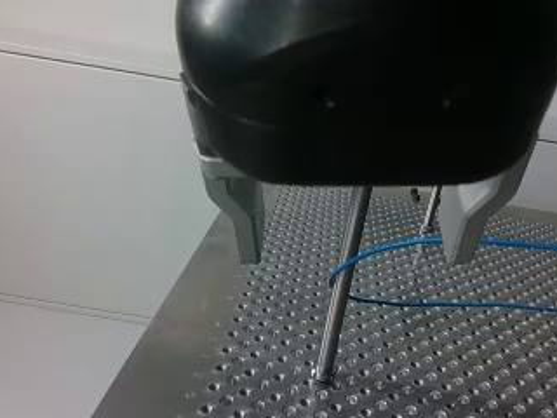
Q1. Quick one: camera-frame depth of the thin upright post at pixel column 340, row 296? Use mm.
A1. ~337 mm

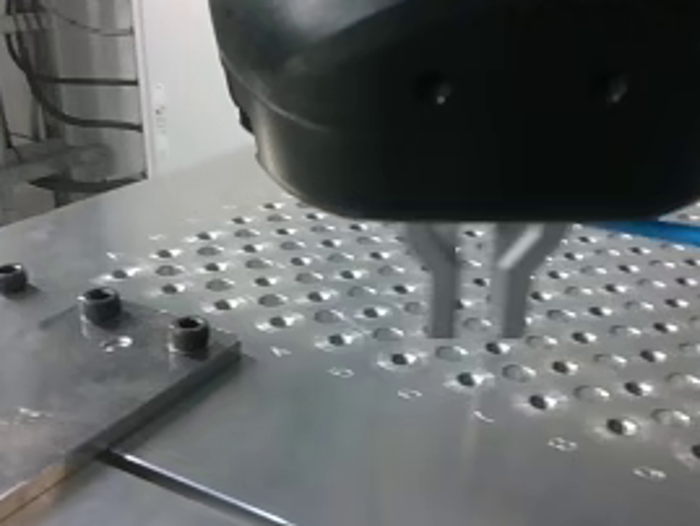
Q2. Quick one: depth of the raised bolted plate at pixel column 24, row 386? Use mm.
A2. ~191 mm

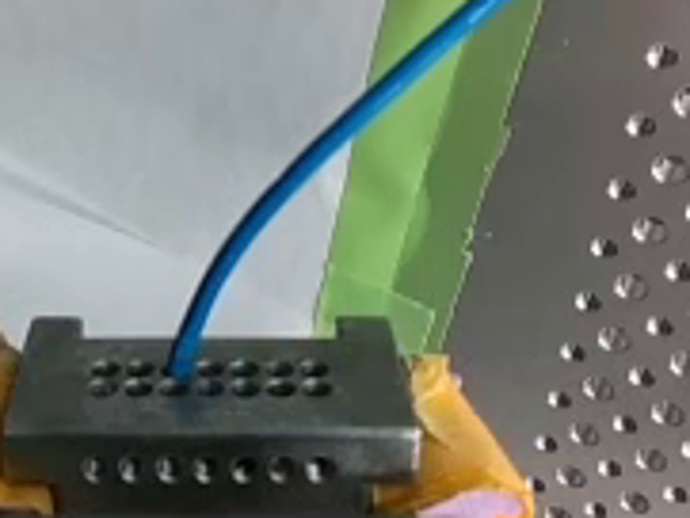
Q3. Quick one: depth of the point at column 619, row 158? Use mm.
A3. ~316 mm

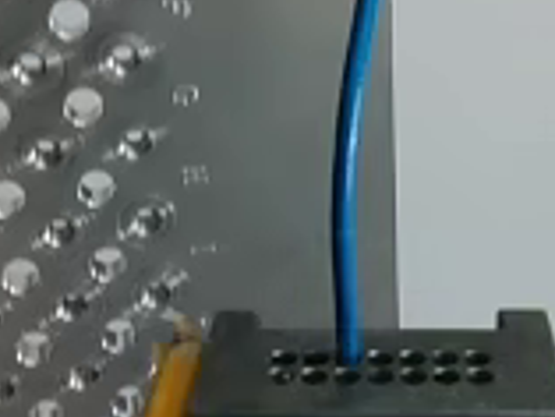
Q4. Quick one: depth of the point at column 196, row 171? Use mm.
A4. ~253 mm

